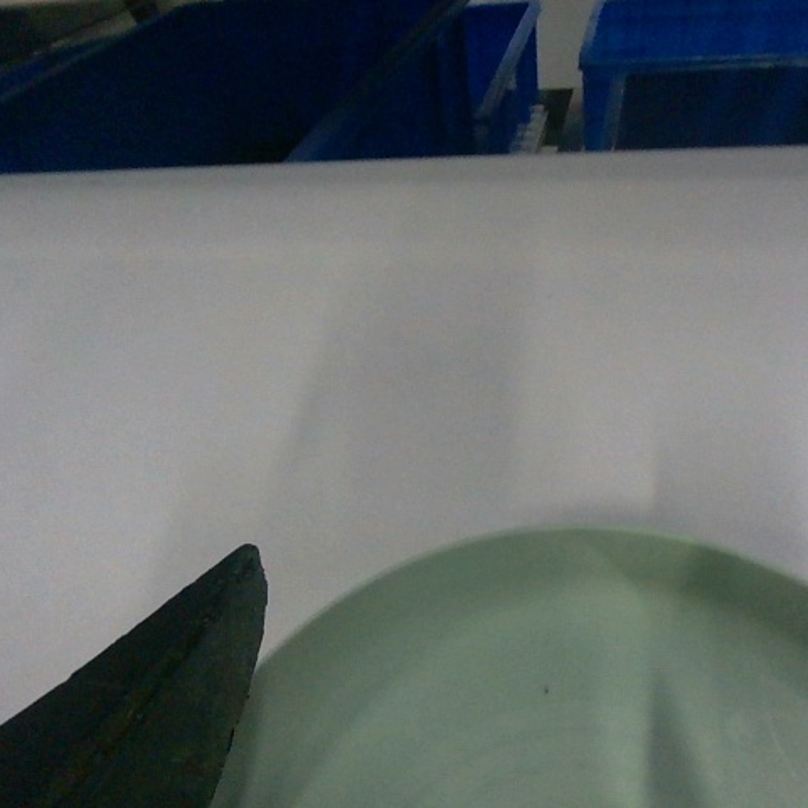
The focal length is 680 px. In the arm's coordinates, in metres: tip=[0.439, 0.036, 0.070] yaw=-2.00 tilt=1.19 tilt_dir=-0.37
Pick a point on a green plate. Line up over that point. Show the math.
Green plate: pixel (556, 672)
Going straight down, the gripper lands at: (567, 706)
Offset right in the image ≈ -0.002 m
Offset up in the image ≈ 0.008 m
Image right, in the arm's axes = (cos(yaw), sin(yaw)) = (cos(-2.00), sin(-2.00)) = (-0.416, -0.909)
Image up, in the arm's axes = (-sin(yaw), cos(yaw)) = (0.909, -0.416)
Move = offset right · image right + offset up · image up = -0.002 · (-0.416, -0.909) + 0.008 · (0.909, -0.416) = (0.008, -0.002) m
Goal = tip + move = (0.439, 0.036) + (0.008, -0.002) = (0.447, 0.034) m
Distance to move = √(0.008² + (-0.002)²) = 0.008 m
Lined up before moving (within 0.02 m)? 0.008 < 0.02, so yes
